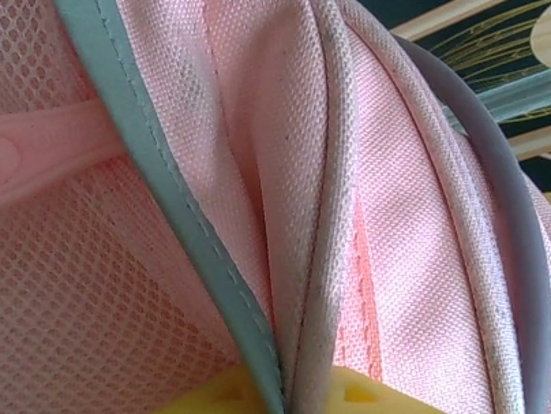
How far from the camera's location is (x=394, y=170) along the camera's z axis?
10.9cm

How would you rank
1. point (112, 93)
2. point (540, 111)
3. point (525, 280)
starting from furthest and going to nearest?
1. point (540, 111)
2. point (525, 280)
3. point (112, 93)

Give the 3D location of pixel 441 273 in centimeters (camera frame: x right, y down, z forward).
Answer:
(3.5, 1.4, 11.2)

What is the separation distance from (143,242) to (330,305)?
4.2cm

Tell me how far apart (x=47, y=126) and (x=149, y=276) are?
0.035 metres

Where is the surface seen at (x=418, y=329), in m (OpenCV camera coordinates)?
(0.029, 0.025, 0.110)

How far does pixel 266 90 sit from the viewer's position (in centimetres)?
9.7

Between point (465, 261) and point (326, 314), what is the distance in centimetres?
4.6

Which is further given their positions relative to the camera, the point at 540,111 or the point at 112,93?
the point at 540,111

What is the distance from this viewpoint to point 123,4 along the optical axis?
0.099m

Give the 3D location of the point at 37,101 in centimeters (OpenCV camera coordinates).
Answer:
(-4.7, -2.1, 10.5)

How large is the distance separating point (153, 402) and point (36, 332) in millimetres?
28

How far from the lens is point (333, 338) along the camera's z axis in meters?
0.081

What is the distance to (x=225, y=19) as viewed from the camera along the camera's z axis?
102 mm

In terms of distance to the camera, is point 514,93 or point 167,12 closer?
point 167,12

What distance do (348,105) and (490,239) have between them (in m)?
0.047

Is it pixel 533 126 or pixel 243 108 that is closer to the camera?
pixel 243 108

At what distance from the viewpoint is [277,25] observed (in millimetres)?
98

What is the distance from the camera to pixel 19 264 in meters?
0.110

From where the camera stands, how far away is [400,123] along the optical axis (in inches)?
4.29

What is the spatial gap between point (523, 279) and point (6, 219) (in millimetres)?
109

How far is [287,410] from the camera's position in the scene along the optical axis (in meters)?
0.075

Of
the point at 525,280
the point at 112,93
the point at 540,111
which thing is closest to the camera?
the point at 112,93
